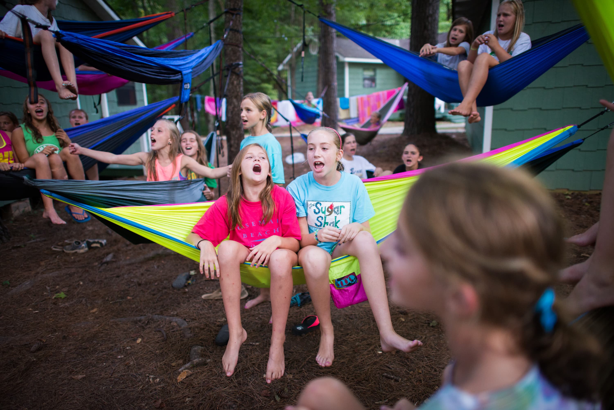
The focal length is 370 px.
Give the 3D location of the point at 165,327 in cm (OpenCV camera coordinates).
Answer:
(-78, 67, 203)

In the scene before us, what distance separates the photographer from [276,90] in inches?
694

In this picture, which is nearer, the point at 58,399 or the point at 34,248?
the point at 58,399

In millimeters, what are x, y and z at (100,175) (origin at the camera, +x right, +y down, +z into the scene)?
(-3155, -449, 5648)

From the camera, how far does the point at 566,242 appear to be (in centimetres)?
67

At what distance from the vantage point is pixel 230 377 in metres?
1.61

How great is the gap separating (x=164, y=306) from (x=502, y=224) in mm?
2177

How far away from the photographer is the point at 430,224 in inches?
22.7

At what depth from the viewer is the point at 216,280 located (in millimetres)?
2646

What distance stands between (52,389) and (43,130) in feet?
8.33

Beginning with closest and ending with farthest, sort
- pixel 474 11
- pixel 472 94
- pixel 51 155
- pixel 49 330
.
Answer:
pixel 49 330, pixel 472 94, pixel 51 155, pixel 474 11

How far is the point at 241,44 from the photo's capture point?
386 centimetres

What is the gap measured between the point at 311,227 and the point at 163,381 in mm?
964

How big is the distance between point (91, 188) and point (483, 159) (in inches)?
84.7

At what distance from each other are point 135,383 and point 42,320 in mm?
943

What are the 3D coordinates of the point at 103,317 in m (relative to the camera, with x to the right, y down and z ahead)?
(-1.18, 0.65, 2.15)

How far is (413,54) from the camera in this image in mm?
2906

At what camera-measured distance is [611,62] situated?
0.92 metres

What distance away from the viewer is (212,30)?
13531 mm

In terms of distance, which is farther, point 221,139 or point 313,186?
point 221,139

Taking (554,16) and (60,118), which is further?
(60,118)

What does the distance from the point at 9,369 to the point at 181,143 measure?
1.81 metres

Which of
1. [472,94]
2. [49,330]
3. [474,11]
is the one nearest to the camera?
[49,330]
